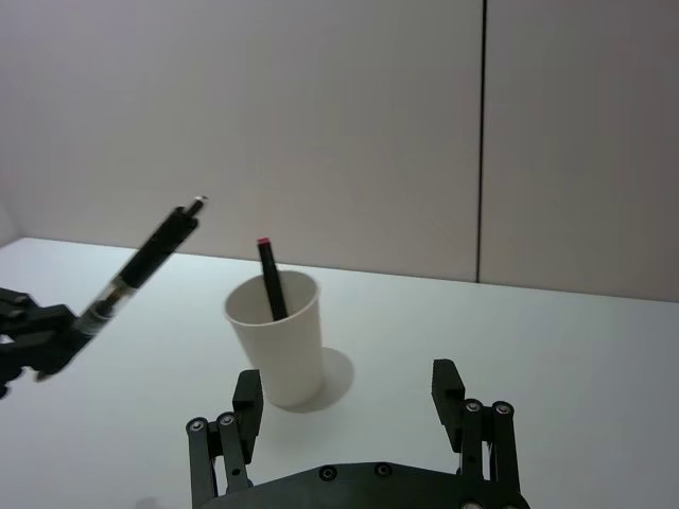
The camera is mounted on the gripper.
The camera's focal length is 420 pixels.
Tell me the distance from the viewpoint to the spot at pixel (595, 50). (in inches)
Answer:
The spot at pixel (595, 50) sits about 14.9 in away.
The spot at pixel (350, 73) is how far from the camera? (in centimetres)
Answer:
About 47.4 cm.
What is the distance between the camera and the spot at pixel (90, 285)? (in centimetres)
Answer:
Roughly 67.0 cm.
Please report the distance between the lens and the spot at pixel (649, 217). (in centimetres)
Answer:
It's about 43.3 cm away.
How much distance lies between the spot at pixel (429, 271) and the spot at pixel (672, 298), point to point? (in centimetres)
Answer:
Straight line: 27.4 cm.
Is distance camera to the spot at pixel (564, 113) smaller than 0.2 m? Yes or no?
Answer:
No.
